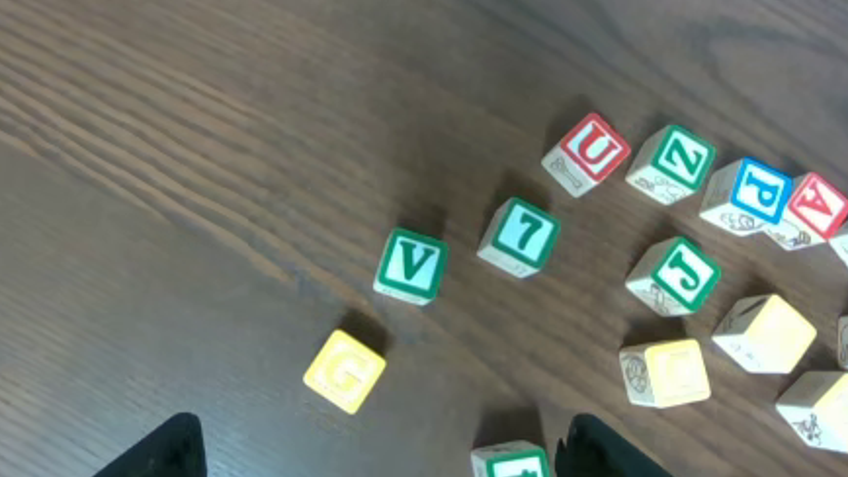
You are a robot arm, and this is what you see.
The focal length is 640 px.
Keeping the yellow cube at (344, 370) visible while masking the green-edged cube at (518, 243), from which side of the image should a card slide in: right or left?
right

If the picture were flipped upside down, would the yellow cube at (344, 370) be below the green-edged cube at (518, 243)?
no

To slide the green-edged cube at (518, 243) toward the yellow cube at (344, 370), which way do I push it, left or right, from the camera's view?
left

